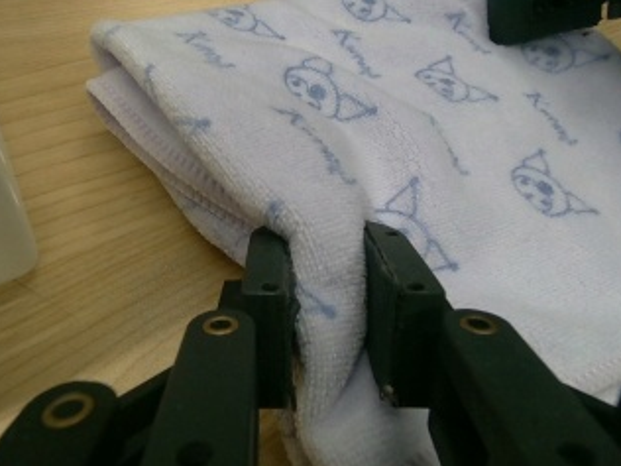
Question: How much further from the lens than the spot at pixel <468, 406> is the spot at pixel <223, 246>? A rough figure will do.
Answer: 56 millimeters

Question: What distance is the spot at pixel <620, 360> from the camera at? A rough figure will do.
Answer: 101 millimeters

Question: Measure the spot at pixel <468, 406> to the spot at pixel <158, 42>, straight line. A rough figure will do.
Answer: 112 millimeters

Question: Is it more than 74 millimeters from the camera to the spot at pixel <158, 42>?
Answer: yes

